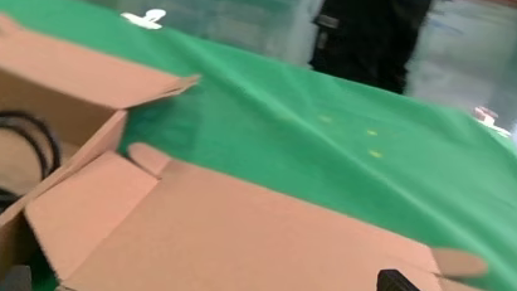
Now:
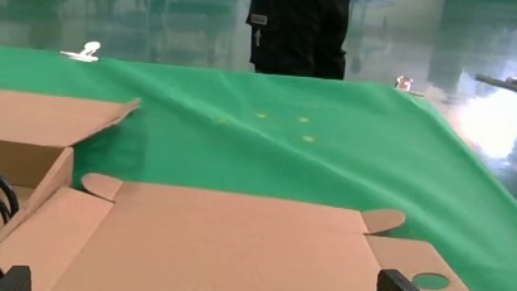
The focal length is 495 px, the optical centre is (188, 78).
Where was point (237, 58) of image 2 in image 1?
[290, 59]
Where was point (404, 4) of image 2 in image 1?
[473, 36]
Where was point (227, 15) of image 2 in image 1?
[285, 14]
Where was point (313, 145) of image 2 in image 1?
[380, 162]
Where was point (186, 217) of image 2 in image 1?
[237, 211]
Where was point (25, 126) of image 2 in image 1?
[78, 80]
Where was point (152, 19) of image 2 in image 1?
[210, 4]
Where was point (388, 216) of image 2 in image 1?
[464, 259]
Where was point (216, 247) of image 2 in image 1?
[268, 253]
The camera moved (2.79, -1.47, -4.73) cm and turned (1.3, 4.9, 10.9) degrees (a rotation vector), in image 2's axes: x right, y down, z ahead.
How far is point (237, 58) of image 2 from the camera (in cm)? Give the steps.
Match in image 1: (290, 59)
Lens distortion: small
Without the rotation = (290, 59) rotated by (-1.3, -4.9, -10.9) degrees = (242, 56)
Shift in x = 242 - 237 = 5 px, too small to triangulate
Estimated depth ~ 316.2 cm
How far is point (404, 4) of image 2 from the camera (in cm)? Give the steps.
Match in image 1: (473, 36)
Lens distortion: small
Without the rotation = (473, 36) rotated by (-1.3, -4.9, -10.9) degrees = (407, 2)
Shift in x = 407 - 404 = 3 px, too small to triangulate
Estimated depth ~ 483.8 cm
